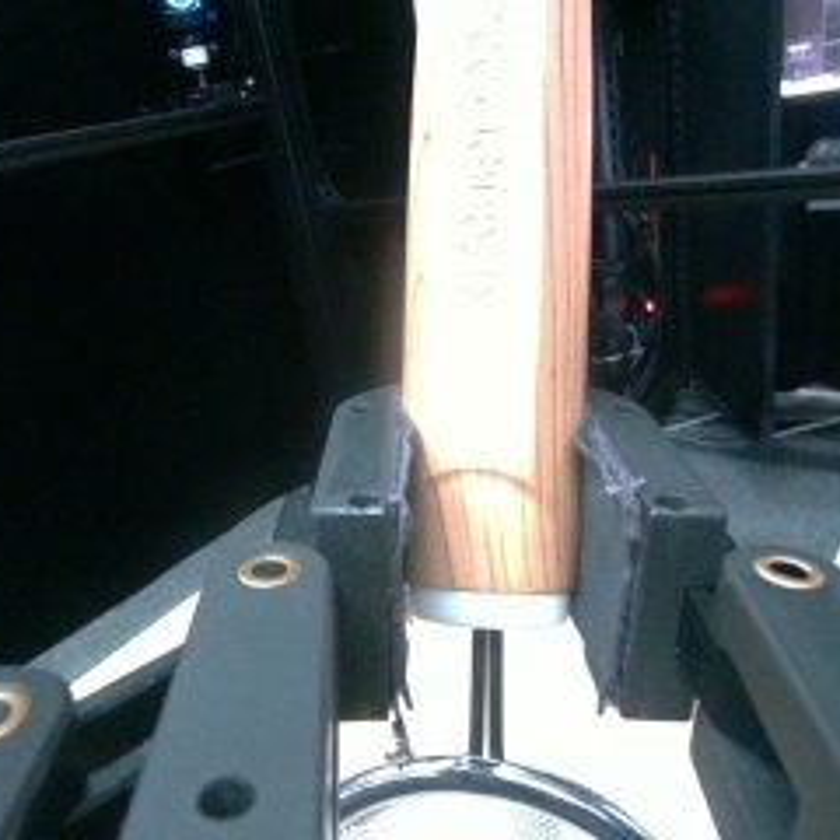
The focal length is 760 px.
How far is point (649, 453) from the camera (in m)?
0.088
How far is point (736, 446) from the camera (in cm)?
184.0
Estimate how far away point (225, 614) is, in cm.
6.5
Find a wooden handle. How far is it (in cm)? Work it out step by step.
Pixel: (498, 148)
Edges: (406, 294), (584, 298)
Size in pixels = sqrt((584 - 406)**2 + (298 - 294)**2) = 178 px
Physical size ~ 2.3 cm
Distance from the camera = focal length * physical size / size in pixels = 760 * 2.3 / 178 = 9.8 cm
